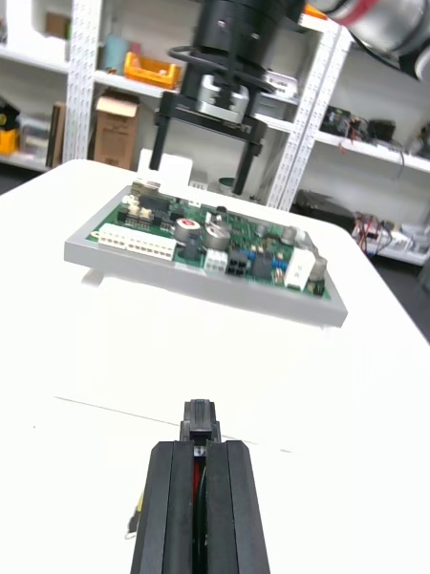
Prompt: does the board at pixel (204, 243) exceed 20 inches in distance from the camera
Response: No

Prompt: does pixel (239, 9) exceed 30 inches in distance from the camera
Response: No

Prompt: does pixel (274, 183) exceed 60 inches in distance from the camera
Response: Yes

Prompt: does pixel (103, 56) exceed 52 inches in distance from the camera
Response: Yes

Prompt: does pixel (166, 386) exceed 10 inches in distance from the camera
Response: Yes

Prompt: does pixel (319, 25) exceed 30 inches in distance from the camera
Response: Yes

